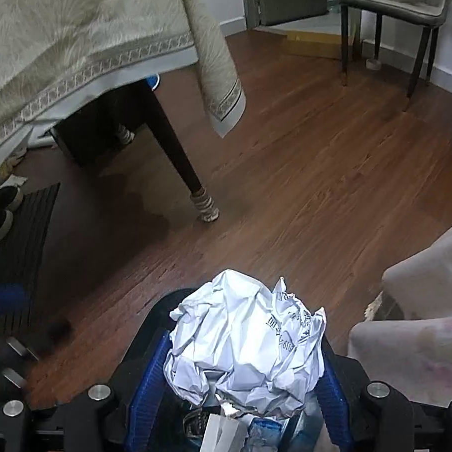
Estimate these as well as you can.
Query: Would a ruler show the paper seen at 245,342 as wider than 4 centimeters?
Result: Yes.
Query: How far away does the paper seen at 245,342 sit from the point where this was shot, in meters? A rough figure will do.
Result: I'd say 0.09 meters.
